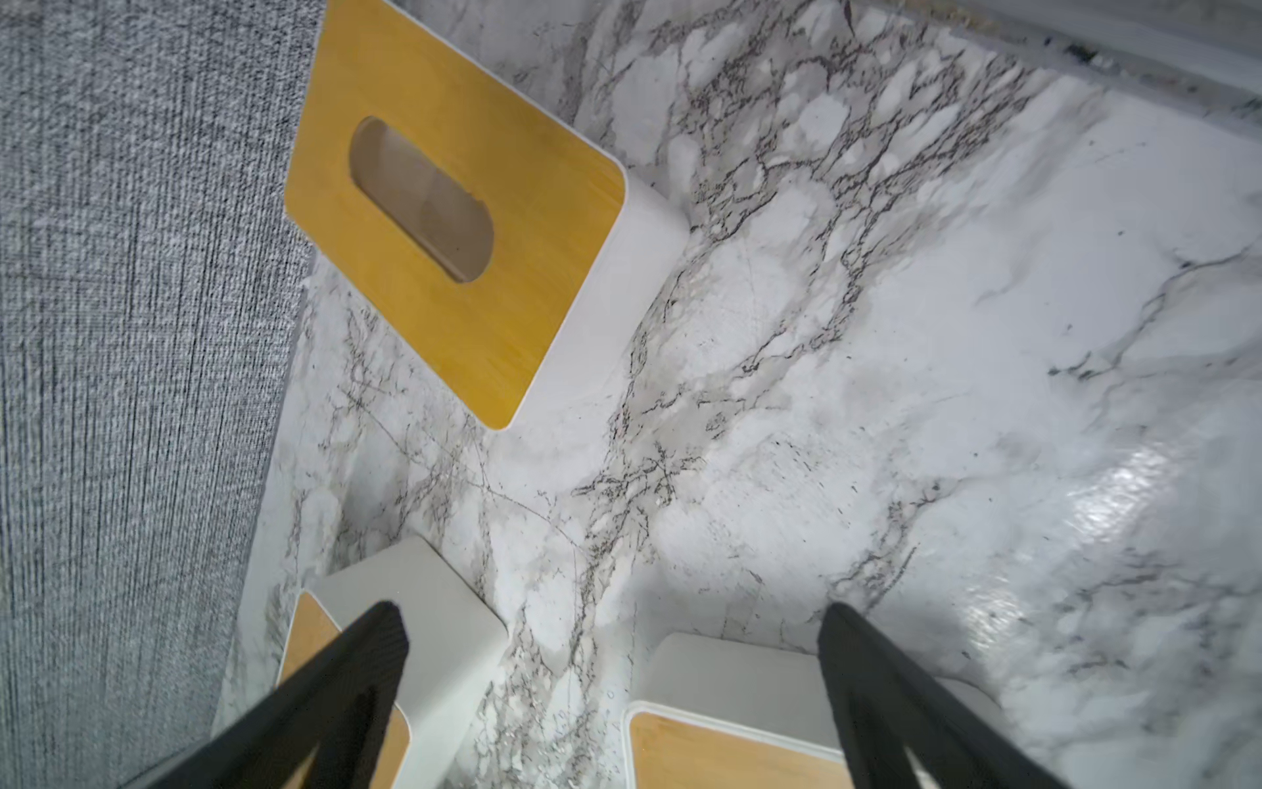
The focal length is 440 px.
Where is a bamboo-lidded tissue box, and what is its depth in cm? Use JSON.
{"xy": [497, 234], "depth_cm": 19.9}
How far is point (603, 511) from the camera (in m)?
0.30
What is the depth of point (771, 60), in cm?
22.8
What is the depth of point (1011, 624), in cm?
20.5
